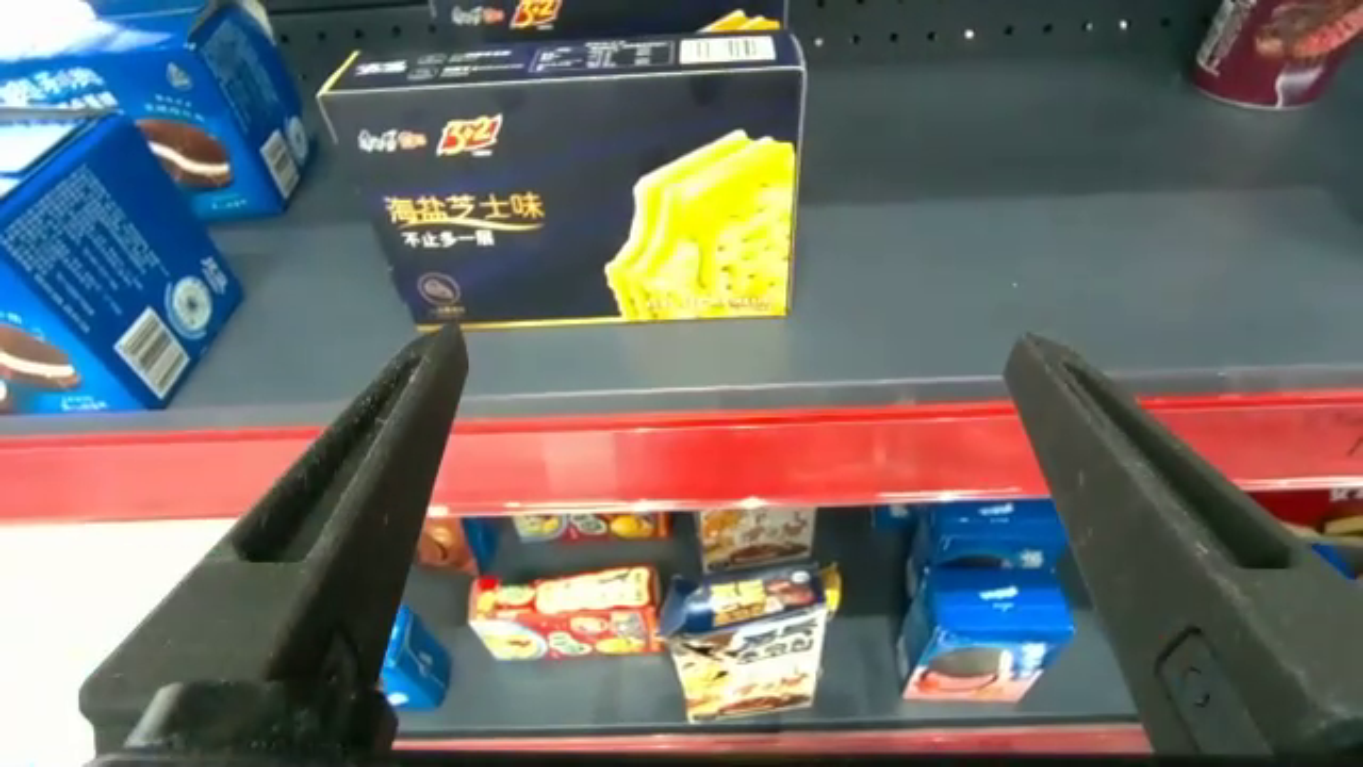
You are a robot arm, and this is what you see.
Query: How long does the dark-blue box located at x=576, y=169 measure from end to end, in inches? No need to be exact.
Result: 6 inches.
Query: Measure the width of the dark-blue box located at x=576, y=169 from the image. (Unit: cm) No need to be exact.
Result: 11 centimetres.
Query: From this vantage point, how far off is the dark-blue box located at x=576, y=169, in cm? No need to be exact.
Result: 25 centimetres.
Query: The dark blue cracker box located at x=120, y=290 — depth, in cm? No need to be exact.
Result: 26 centimetres.
